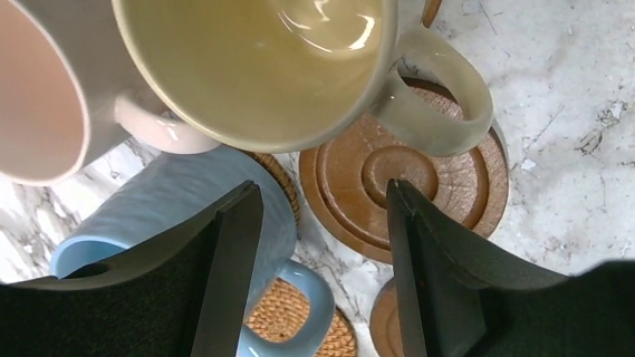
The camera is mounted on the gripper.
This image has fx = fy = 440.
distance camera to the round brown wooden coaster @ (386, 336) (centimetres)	28.0
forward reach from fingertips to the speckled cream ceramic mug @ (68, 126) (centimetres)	5.6
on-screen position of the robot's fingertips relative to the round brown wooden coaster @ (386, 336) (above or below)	above
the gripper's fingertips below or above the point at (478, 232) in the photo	above
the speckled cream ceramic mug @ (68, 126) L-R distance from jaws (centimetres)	left by 12.5
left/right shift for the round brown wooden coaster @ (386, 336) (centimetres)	right by 3.4
